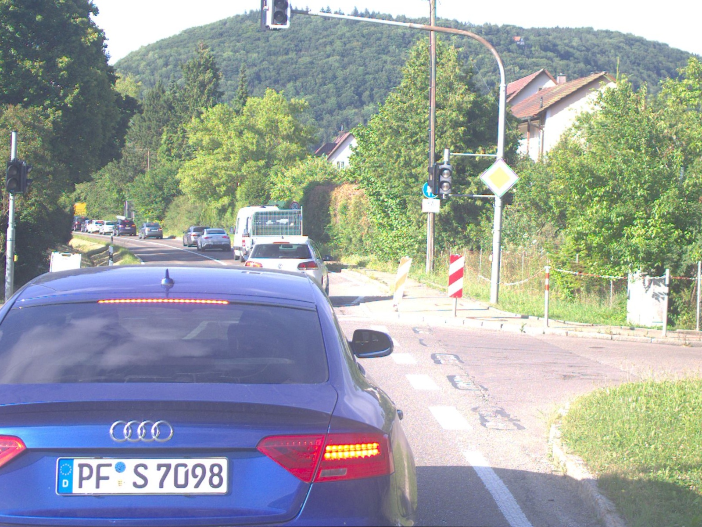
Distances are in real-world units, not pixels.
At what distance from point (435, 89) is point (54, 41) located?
966 inches

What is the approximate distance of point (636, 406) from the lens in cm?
1180

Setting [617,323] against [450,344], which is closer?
[450,344]

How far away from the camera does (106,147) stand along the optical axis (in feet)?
246

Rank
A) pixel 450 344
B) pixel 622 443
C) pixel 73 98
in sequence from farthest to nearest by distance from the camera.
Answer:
pixel 73 98 > pixel 450 344 > pixel 622 443

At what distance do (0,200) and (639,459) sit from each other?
41.0 meters

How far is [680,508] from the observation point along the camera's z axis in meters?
8.22

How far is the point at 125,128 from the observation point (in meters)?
73.9

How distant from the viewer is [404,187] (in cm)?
5605

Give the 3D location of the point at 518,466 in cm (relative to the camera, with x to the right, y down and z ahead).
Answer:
(114, 137, 1024)

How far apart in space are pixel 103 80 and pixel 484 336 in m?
50.1

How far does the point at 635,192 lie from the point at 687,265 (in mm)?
1823

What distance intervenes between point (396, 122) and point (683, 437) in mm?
43362

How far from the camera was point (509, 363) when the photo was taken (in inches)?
732

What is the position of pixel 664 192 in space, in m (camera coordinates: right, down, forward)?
(5.78, -1.31, 27.66)

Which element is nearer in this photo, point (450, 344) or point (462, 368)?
point (462, 368)

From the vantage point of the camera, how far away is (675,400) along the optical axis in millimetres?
13385

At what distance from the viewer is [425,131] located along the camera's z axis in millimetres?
53355

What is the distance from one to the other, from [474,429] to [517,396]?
268cm

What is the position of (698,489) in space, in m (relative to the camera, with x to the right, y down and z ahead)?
(1.99, 1.28, 8.60)

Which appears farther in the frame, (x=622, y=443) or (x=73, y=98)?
(x=73, y=98)

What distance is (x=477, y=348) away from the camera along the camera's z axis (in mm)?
20637

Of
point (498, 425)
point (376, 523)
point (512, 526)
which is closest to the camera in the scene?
point (376, 523)
